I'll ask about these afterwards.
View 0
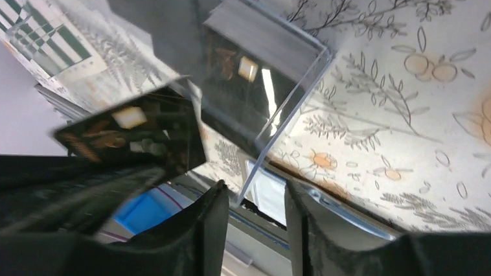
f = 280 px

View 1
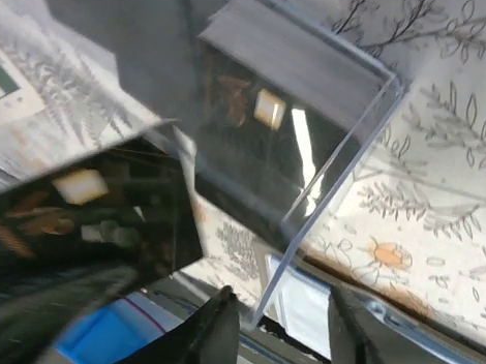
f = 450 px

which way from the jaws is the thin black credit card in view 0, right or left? left
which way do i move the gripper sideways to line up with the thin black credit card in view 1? left
